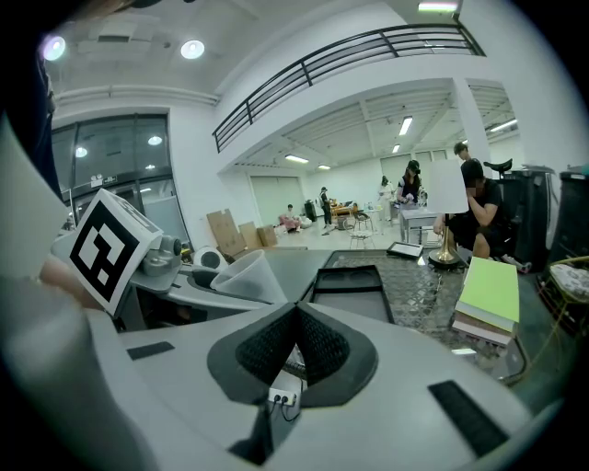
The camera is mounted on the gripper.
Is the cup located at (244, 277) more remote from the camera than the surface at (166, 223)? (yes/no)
no
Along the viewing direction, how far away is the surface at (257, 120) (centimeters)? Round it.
246 centimeters
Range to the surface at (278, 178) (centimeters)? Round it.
537 centimeters
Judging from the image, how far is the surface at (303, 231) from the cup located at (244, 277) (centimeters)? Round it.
515 centimeters
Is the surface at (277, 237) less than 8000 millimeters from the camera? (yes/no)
yes
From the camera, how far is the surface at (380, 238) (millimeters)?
2906 millimeters
